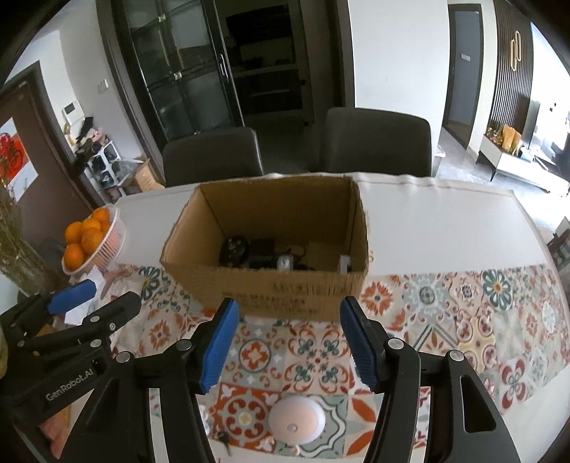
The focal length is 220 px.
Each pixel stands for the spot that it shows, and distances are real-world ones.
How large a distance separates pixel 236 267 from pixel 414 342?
12.28 inches

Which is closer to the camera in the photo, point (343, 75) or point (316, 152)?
point (343, 75)

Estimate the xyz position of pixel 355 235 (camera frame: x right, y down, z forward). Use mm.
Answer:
(87, -12, 273)

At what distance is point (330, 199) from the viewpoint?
301 mm

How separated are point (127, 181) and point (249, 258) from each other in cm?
166.6

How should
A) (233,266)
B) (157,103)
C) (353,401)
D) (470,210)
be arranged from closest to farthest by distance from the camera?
(353,401), (233,266), (470,210), (157,103)

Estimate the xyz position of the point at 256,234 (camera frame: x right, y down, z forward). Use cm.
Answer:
(-5.6, -2.0, 38.2)

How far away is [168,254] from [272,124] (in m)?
2.797

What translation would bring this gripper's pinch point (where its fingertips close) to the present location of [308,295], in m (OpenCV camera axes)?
(0.020, 0.016, 0.095)

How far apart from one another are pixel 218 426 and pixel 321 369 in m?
0.176

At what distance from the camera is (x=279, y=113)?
2.804 meters

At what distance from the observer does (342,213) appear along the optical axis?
1.045ft

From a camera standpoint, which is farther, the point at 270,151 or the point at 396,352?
the point at 270,151

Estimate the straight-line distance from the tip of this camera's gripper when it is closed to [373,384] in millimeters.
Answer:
73

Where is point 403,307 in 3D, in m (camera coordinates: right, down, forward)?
(0.180, 0.097, 0.301)

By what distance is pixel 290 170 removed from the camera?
1799 millimetres

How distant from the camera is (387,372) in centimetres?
6.6

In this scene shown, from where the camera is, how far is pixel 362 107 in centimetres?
103.2

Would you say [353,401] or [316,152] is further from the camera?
[316,152]

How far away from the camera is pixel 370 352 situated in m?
0.075

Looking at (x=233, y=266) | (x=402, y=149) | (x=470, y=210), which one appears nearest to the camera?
(x=233, y=266)

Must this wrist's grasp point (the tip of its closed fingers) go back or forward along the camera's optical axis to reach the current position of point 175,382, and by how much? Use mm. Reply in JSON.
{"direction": "back", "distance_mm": 72}

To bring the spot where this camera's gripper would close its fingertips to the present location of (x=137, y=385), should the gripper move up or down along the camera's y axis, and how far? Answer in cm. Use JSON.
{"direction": "down", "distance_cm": 1.7}

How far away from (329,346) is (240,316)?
0.146 meters

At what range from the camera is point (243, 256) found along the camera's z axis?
14.44 inches

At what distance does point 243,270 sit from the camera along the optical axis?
0.203m

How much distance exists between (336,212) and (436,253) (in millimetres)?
222
